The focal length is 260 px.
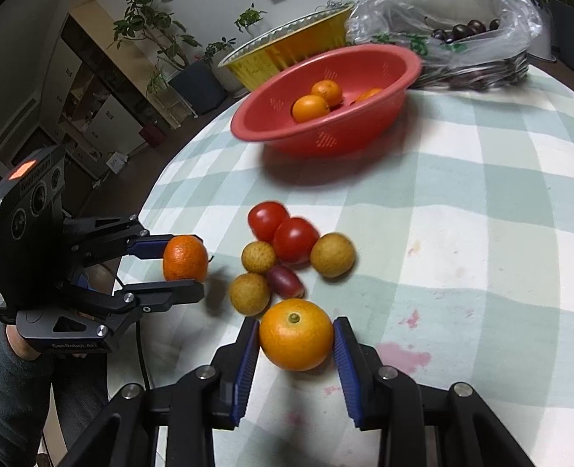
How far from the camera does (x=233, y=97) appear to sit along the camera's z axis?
2134mm

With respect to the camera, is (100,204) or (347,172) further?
(100,204)

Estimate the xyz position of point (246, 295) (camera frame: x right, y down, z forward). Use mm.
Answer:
(-25, 38, 154)

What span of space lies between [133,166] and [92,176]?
224.7cm

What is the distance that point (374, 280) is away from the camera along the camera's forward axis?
0.143 metres

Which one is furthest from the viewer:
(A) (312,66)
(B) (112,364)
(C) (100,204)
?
(C) (100,204)

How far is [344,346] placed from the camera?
88mm

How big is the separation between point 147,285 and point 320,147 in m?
0.164

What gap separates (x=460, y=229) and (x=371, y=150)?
0.107 meters

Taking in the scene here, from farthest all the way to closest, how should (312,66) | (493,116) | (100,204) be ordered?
(100,204), (312,66), (493,116)

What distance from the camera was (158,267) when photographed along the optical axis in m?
0.265

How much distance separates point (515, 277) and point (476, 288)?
2.8cm

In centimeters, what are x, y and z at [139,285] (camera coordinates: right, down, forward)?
(-9.4, 3.1, 14.2)

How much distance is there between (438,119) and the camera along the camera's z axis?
7.51 inches

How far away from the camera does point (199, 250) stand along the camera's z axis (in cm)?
16.5

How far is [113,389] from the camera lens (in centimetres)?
18.8

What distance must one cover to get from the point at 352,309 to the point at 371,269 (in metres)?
0.027

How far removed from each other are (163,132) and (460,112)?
10.339 feet

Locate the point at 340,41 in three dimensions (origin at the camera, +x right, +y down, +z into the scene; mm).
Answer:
(69, -267, 279)

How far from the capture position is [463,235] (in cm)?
12.7

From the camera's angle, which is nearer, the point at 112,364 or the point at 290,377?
the point at 290,377

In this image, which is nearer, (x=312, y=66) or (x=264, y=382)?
(x=264, y=382)

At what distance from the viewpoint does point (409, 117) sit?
20.6cm
